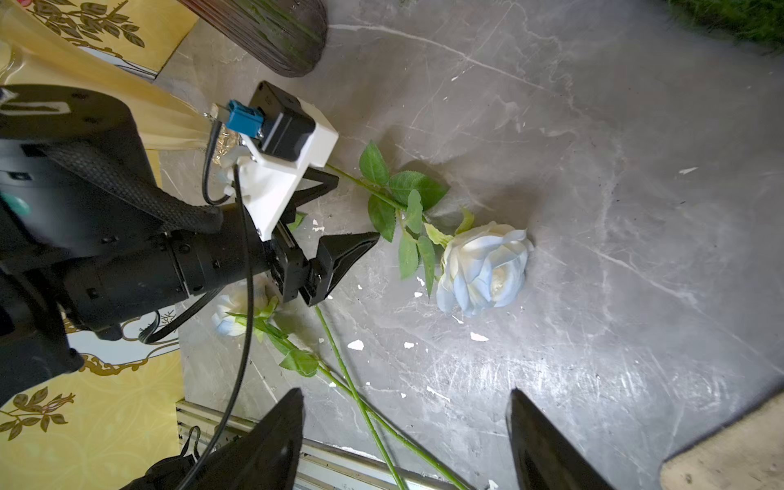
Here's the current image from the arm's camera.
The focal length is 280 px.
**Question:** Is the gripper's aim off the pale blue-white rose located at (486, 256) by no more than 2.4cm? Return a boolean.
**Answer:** false

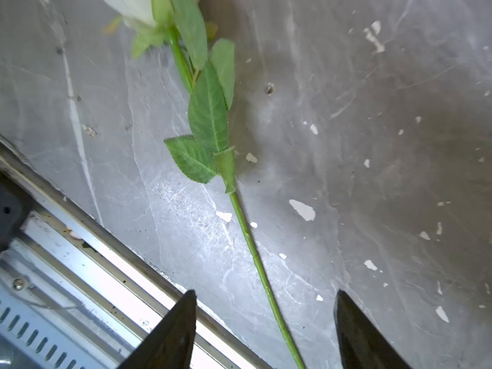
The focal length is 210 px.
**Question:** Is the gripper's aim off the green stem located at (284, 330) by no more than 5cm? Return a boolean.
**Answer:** false

